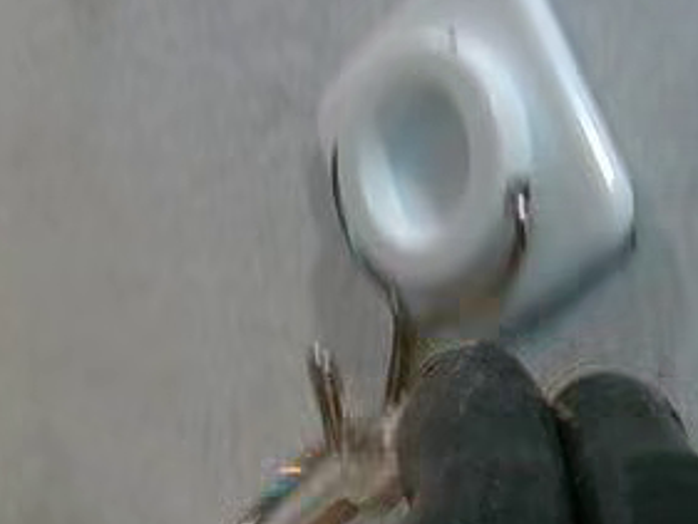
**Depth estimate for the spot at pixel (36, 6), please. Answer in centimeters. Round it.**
The camera is 25cm from the spot at pixel (36, 6).

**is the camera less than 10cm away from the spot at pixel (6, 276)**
no

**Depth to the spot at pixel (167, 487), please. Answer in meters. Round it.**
It's about 0.21m away.

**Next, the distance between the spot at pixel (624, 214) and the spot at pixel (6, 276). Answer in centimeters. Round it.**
Best guess: 21cm.

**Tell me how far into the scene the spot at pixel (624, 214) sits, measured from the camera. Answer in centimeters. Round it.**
Its depth is about 11cm.

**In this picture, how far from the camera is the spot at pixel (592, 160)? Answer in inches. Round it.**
About 4in from the camera.

